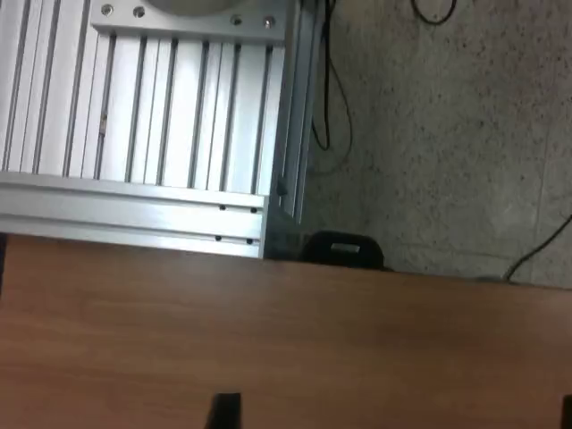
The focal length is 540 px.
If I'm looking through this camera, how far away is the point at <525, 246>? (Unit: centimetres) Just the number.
126.3

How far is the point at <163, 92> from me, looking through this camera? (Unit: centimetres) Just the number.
52.0

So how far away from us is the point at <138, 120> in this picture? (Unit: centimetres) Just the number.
52.5

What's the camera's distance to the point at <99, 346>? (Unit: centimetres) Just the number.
56.7

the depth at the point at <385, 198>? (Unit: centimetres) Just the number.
130.1

